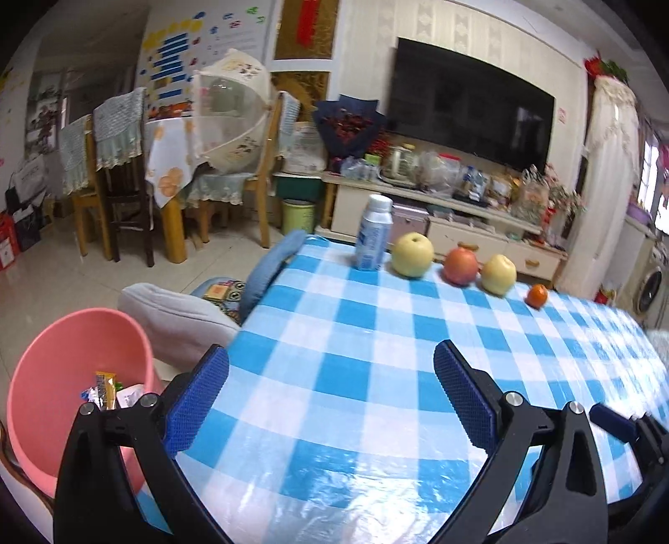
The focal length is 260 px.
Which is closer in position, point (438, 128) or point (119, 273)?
point (119, 273)

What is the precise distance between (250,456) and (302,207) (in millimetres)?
1458

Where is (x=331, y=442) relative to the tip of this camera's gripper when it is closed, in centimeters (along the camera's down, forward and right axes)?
(11.4, 5.9, 0.1)

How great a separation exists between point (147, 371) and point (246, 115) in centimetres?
149.5

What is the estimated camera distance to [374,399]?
23.6 cm

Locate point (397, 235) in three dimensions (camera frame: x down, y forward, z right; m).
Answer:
(-0.210, 1.401, 0.376)

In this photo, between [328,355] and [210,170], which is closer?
[328,355]

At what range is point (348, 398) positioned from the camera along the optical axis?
23.5 cm

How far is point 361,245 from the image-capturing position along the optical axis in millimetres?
452

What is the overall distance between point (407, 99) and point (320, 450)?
172.0 centimetres

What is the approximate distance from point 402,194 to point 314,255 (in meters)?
1.01

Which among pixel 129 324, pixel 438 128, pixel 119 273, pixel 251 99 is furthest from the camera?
pixel 438 128

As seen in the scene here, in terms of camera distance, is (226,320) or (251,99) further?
(251,99)

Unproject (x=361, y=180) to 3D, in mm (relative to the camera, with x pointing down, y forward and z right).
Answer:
(-509, 1335, 169)

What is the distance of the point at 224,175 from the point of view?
1.23 metres

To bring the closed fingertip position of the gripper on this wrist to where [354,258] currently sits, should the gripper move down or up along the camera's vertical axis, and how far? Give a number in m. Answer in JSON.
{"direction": "up", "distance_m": 0.061}

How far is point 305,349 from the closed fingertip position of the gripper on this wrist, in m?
0.17

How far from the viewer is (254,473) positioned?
15.3 centimetres

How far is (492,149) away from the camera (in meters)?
1.30

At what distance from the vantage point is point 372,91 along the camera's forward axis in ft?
4.37

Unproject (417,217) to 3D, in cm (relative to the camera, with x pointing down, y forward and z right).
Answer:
(-30.7, 133.9, 48.0)

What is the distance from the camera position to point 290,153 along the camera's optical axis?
1449 mm

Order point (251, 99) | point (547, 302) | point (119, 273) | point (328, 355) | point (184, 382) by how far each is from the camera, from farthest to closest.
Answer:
point (251, 99), point (119, 273), point (547, 302), point (328, 355), point (184, 382)

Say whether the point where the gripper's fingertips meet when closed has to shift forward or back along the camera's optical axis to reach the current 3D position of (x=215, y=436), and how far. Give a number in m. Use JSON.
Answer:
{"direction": "forward", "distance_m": 0.044}

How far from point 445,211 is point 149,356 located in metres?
1.53

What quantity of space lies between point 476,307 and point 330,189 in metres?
1.18

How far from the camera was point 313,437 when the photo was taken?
0.19m
